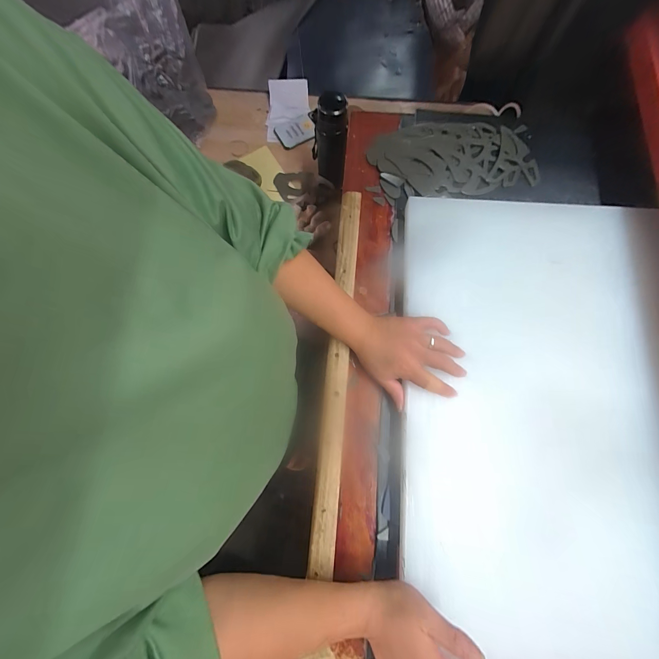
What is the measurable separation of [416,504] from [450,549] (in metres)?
0.072

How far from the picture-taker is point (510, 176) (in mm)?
510

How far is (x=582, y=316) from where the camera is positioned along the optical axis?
0.492 meters

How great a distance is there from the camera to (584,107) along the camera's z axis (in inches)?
22.14

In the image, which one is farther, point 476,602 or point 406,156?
point 406,156

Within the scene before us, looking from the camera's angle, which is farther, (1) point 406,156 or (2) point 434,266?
(2) point 434,266

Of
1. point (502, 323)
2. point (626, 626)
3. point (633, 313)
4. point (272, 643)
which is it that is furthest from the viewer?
point (502, 323)

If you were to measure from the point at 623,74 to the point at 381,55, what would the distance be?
98.9 cm

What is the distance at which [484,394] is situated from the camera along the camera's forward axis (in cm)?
57.4

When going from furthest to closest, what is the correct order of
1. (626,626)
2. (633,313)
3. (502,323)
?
1. (502,323)
2. (633,313)
3. (626,626)

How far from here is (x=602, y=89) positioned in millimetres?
541

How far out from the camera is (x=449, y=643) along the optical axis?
284mm

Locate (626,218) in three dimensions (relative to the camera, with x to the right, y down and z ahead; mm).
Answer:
(452, -169, 444)

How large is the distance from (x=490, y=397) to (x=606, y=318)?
222 millimetres

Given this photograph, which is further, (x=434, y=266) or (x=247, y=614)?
(x=434, y=266)

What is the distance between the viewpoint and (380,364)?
389 millimetres

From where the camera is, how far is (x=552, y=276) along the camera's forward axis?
0.504 meters

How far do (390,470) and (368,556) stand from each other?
112mm

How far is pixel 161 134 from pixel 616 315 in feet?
2.112

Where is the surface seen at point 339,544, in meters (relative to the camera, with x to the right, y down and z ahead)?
(0.013, 0.285, 0.388)

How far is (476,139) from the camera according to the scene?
1.733 ft

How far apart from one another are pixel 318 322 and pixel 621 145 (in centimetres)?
55.2

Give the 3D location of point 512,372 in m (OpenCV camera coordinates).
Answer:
(0.348, 0.083, 0.556)
